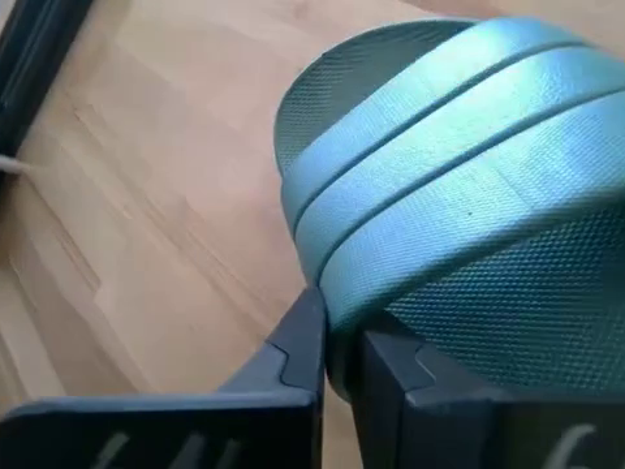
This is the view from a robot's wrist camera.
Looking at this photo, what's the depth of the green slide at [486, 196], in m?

The camera is 0.080 meters from the green slide at [486, 196].

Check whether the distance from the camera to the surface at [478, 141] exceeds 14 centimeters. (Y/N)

N

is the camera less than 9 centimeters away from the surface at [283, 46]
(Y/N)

N

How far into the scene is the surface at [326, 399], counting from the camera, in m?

0.170 meters, roughly.

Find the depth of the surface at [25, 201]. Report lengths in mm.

317 millimeters from the camera.

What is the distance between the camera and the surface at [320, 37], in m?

The depth is 0.201 meters.

